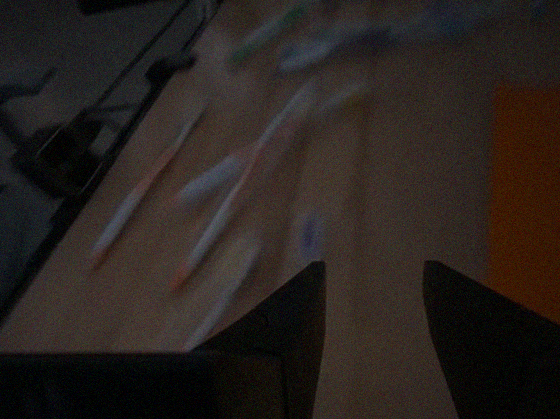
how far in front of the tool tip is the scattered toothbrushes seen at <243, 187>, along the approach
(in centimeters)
16.7cm
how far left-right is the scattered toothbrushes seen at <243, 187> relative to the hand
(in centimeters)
Left 7.9cm
